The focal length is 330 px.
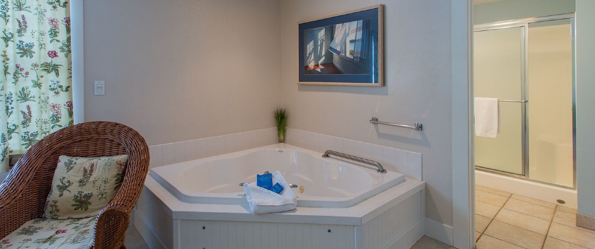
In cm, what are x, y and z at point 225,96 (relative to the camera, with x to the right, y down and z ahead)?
(-67, -26, 305)

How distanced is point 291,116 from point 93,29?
190cm

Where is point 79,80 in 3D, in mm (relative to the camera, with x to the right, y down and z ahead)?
(-1505, -304, 2242)

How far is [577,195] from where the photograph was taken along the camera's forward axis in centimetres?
262

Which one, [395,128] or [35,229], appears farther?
[395,128]

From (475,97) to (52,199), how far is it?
3938 mm

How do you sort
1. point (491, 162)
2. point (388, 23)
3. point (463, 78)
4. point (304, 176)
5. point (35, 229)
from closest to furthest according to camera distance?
point (35, 229), point (463, 78), point (388, 23), point (304, 176), point (491, 162)

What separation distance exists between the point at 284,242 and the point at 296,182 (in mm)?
1126

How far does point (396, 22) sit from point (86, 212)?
2.38 meters

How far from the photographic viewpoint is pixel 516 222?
270cm

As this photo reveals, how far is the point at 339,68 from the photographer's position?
285 centimetres

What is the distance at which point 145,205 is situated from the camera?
233 centimetres

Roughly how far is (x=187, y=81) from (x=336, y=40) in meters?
1.34

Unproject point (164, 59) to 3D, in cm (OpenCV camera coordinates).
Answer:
(-108, -53, 264)

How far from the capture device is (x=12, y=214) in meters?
1.64

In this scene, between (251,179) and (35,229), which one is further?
(251,179)

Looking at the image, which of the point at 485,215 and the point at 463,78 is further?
the point at 485,215

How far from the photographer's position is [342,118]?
2.93 meters

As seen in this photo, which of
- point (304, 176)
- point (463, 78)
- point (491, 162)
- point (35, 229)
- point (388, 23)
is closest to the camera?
point (35, 229)

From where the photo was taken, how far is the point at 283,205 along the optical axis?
183 centimetres

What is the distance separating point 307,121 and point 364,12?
1183 millimetres

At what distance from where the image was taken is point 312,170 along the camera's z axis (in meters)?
2.94

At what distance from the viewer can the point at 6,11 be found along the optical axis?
1.95 m
